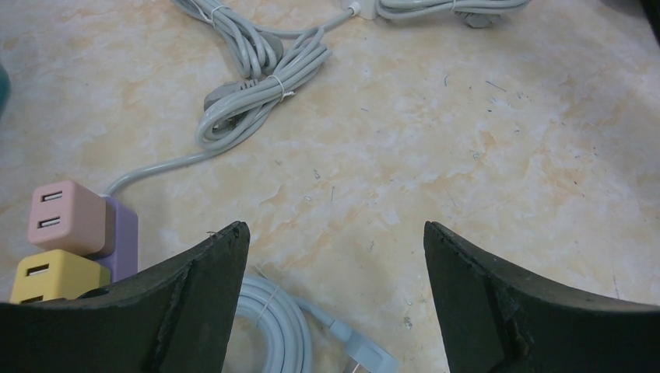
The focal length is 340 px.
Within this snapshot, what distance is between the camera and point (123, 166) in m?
0.306

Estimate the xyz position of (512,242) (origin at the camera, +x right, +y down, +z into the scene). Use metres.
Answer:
(0.150, 0.047, 0.283)

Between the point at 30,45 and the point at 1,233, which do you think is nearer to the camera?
the point at 1,233

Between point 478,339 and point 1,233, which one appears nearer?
point 478,339

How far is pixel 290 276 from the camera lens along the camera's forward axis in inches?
10.36

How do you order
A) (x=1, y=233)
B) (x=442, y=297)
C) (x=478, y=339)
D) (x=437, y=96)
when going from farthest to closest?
1. (x=437, y=96)
2. (x=1, y=233)
3. (x=442, y=297)
4. (x=478, y=339)

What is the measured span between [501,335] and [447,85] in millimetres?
331

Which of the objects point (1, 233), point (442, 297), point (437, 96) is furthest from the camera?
point (437, 96)

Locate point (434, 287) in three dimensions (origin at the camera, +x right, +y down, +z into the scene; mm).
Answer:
(39, 40, 133)

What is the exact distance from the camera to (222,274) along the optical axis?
0.116m

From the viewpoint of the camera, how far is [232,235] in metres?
0.126

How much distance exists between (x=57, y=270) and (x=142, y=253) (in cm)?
8.2

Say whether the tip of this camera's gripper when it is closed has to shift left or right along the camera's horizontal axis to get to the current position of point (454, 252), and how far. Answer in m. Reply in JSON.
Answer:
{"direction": "right", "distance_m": 0.040}

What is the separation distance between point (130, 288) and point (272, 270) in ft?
0.634

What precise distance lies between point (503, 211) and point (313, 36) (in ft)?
0.870

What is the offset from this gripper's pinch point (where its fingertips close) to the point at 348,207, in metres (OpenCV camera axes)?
(0.011, -0.001, 0.144)

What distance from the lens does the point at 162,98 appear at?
345mm

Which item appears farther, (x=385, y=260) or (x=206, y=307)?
(x=385, y=260)

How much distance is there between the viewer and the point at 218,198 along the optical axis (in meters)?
0.293

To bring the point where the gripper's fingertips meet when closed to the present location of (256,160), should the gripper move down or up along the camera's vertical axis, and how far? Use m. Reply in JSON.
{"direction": "up", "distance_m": 0.044}

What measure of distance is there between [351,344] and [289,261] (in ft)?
0.256

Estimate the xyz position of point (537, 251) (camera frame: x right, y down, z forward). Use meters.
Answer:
(0.170, 0.054, 0.280)

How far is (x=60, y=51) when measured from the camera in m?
0.373

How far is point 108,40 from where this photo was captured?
0.384m

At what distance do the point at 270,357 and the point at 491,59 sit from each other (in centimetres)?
38.5

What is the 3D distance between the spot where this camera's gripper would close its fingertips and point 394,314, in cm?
13.6

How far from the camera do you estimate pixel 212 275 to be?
106 millimetres
